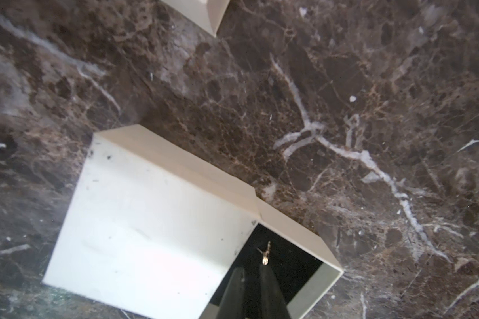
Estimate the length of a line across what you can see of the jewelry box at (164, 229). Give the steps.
True size ≈ 15.4 cm
Edges: (72, 197), (330, 288)
Apparent size = √((330 - 72)² + (288 - 197)²) = 274 px
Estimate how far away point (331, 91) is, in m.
0.118
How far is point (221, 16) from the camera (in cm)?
9.7
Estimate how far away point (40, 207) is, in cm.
11.7
